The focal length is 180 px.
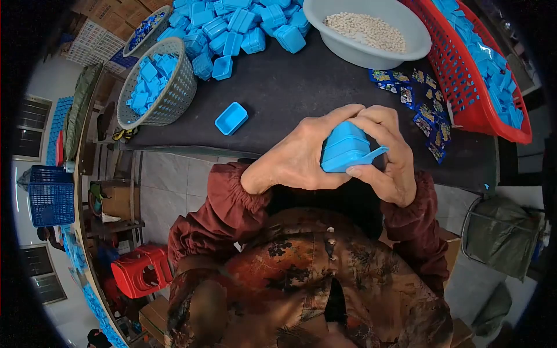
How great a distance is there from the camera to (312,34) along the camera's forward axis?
0.975 feet

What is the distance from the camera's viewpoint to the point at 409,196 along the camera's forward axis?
17.3 cm

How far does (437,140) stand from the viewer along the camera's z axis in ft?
0.81

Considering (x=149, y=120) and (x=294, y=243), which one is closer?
(x=294, y=243)

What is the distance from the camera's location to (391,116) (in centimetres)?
16.7

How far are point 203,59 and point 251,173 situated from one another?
0.31m

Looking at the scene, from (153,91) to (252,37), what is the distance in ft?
0.84

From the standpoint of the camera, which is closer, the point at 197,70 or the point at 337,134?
the point at 337,134

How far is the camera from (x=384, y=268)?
192 mm

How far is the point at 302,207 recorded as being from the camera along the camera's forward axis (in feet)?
1.22

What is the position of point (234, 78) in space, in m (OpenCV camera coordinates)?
(-0.105, -0.212, 0.320)

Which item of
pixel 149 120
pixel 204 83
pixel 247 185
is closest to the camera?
pixel 247 185

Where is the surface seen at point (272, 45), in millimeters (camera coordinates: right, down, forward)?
(-27, -294, 310)

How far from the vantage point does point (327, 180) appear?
0.601 ft

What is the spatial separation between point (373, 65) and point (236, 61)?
29.3 centimetres

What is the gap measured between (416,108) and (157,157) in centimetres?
165.6

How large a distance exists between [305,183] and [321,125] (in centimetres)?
6.1

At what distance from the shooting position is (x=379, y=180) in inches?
6.70

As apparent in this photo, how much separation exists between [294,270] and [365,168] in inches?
5.88

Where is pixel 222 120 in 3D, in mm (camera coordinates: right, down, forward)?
(-113, -106, 298)

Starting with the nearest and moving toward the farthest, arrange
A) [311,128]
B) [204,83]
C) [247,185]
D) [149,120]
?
[311,128]
[247,185]
[149,120]
[204,83]

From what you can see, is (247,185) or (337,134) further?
(247,185)

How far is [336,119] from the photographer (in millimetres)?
169
